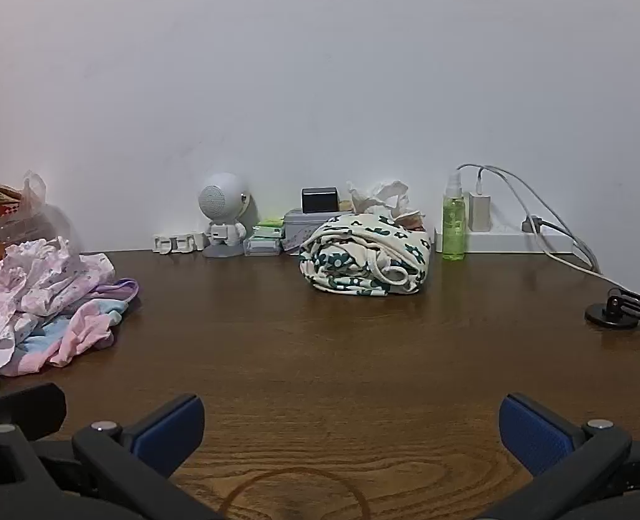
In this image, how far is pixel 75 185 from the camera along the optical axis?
0.812m

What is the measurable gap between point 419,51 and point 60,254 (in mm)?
568

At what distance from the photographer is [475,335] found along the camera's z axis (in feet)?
1.251

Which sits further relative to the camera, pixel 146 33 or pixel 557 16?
pixel 146 33

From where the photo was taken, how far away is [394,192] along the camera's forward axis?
65.1 centimetres

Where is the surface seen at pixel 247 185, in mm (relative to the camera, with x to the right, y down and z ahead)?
(-121, -123, 748)

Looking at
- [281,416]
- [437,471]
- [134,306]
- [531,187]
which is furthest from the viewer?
[531,187]

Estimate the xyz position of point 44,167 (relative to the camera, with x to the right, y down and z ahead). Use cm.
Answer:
(-57.1, -19.7, 81.8)

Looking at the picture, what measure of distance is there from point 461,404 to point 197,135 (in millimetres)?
635

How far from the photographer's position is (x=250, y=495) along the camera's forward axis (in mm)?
214

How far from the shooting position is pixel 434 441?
247 mm

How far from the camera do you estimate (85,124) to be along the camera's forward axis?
780mm

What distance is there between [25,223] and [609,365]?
898 millimetres

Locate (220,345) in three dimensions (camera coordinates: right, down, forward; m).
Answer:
(-0.089, 0.074, 0.398)

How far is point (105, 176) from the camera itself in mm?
796

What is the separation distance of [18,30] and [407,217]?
92.3 cm

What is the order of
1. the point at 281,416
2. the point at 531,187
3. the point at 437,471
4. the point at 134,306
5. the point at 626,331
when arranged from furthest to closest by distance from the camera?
the point at 531,187, the point at 134,306, the point at 626,331, the point at 281,416, the point at 437,471

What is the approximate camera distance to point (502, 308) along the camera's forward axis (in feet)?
1.430

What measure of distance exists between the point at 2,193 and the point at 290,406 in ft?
2.595

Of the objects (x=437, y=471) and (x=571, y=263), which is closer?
(x=437, y=471)

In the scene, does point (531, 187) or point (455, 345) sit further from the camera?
point (531, 187)

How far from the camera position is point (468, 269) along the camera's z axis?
568 millimetres

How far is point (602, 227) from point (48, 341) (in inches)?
29.63
